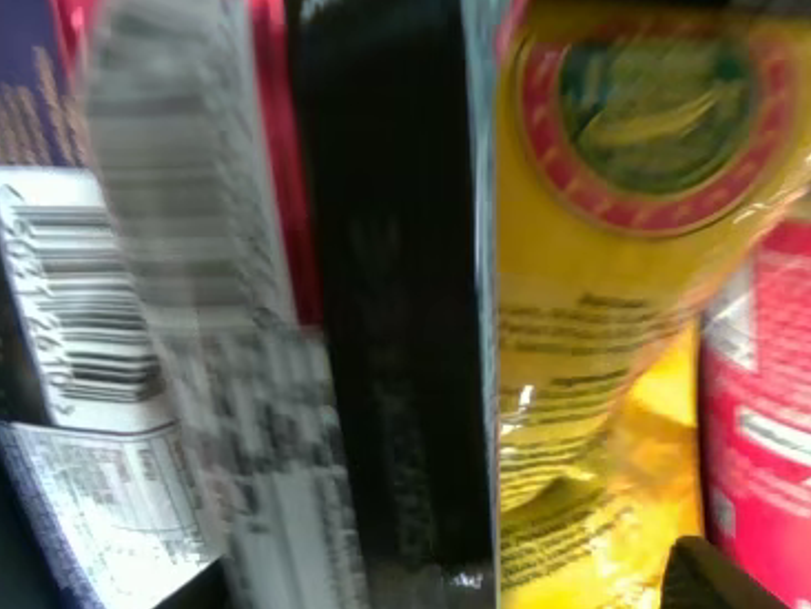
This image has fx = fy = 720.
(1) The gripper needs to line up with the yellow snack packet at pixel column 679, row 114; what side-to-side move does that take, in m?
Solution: 0.022 m right
